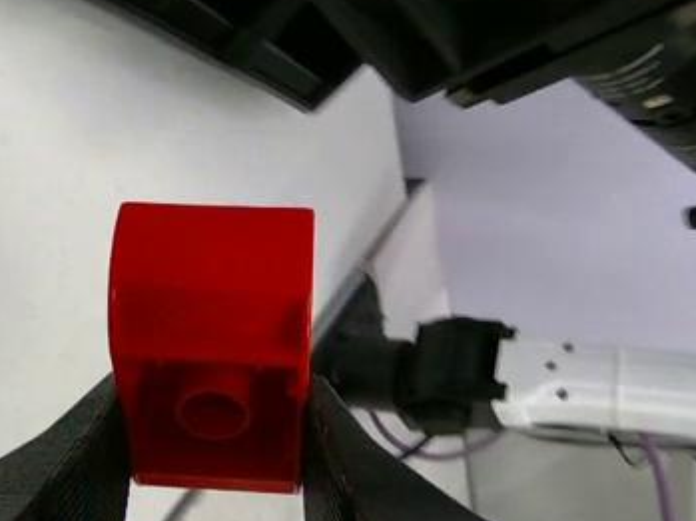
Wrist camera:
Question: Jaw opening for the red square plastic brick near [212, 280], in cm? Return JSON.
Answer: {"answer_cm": 3.1}

